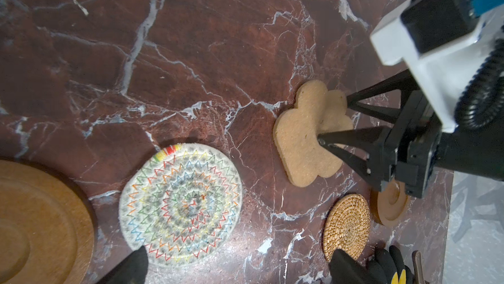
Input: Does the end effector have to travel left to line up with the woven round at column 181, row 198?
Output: yes
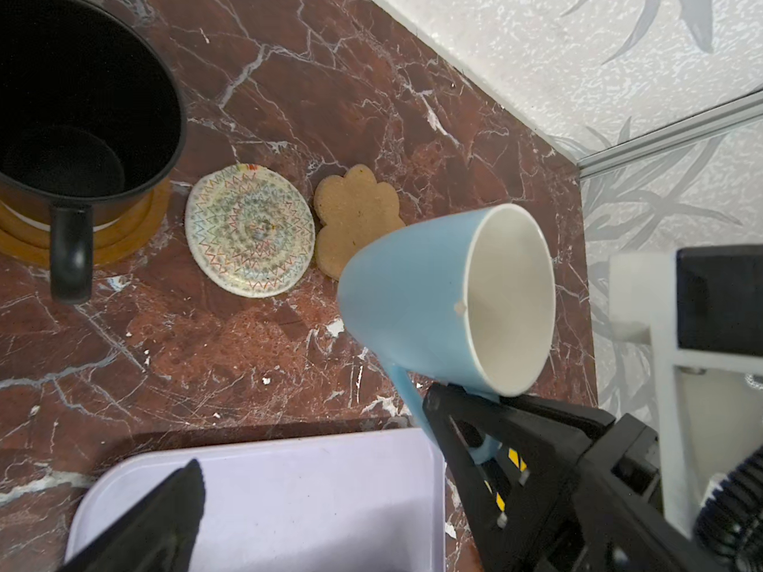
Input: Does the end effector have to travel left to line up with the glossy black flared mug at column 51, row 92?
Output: yes
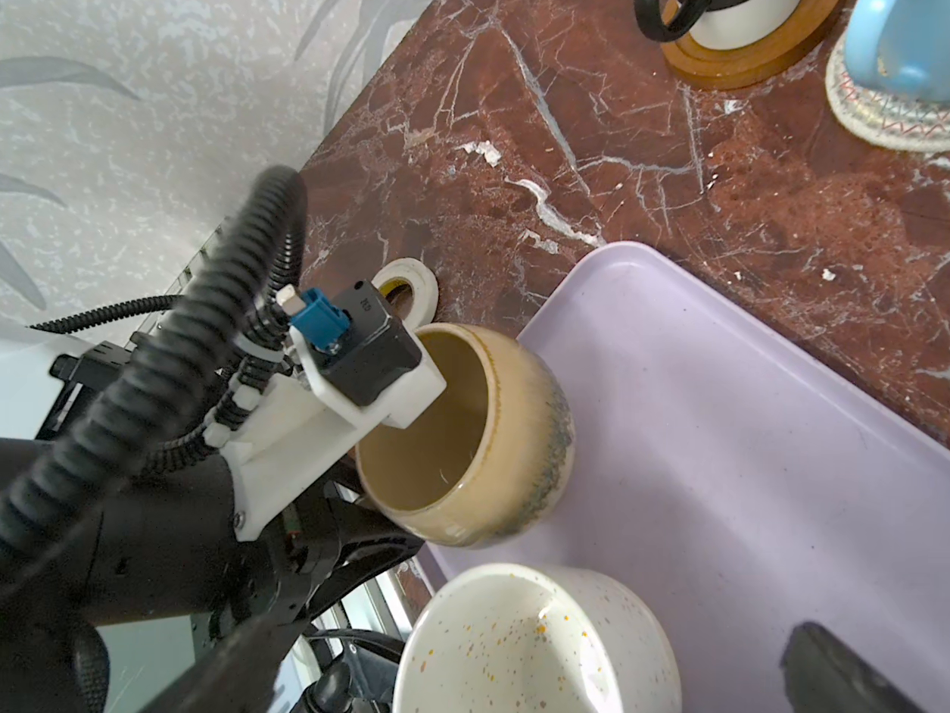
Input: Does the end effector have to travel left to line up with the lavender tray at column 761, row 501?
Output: no
